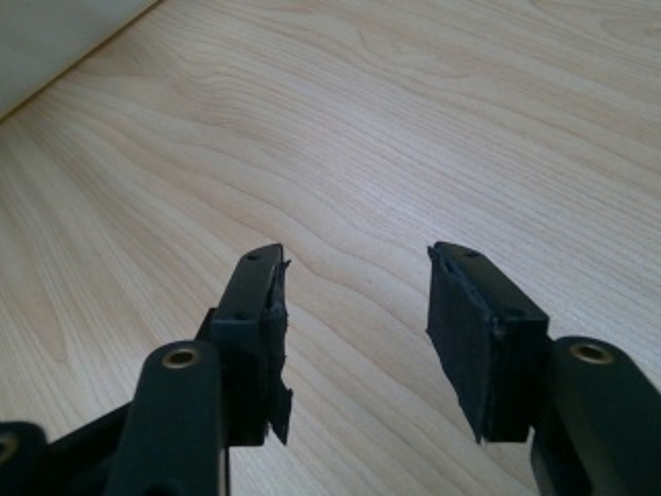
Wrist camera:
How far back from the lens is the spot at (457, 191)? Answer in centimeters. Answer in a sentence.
The z-distance from the camera to the spot at (457, 191) is 19.6 cm.
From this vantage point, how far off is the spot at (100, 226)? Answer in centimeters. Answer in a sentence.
From the viewpoint of this photo, the spot at (100, 226) is 23.8 cm away.
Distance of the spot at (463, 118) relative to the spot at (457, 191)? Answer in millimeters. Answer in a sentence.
In the real scene, the spot at (457, 191) and the spot at (463, 118) are separated by 42 mm, point to point.
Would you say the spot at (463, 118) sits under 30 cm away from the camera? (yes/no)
Yes.
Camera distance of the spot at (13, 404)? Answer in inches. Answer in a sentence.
In this image, the depth of the spot at (13, 404) is roughly 7.8 in.
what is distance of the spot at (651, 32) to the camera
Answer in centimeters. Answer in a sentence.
The range from the camera to the spot at (651, 32) is 21.4 cm.
